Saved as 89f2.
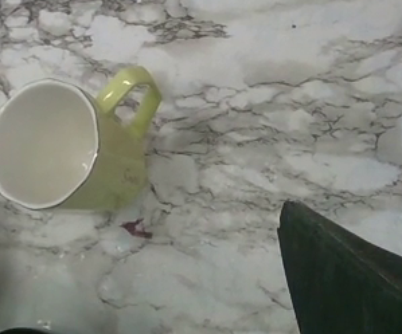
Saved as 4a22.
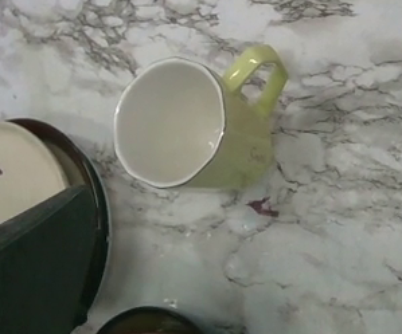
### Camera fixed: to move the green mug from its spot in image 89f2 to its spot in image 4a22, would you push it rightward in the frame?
yes

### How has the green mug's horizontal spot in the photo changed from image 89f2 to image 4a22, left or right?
right

